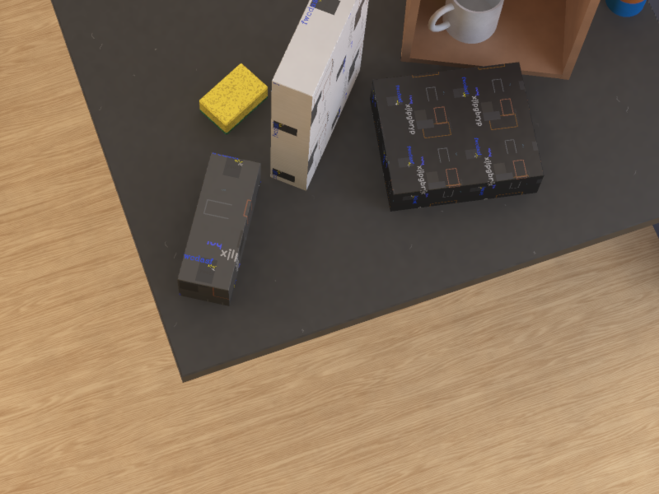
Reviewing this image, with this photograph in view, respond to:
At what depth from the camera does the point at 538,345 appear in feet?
9.49

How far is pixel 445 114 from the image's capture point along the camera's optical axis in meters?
2.28

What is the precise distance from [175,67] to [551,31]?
1.829 feet

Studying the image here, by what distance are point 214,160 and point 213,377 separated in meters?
0.71

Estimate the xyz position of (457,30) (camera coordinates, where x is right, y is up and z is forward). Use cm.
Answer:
(18.7, 31.5, 235.5)

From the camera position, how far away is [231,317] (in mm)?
2225

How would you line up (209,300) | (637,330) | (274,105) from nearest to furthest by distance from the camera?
(274,105), (209,300), (637,330)

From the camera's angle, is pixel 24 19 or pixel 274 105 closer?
pixel 274 105

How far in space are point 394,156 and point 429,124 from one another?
0.07 metres

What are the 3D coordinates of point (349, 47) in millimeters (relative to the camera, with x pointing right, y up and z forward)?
(27, 268, 2170)

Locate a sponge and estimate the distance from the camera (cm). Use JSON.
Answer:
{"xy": [233, 99], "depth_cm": 230.6}

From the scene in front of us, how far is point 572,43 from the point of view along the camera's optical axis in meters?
2.29

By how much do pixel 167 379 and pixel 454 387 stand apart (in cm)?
50.6

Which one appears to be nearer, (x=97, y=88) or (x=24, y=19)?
(x=97, y=88)

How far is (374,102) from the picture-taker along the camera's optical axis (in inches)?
90.80

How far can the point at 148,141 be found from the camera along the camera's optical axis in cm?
231.4

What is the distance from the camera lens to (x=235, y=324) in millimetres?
2221

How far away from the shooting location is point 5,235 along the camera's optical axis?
2.93 m
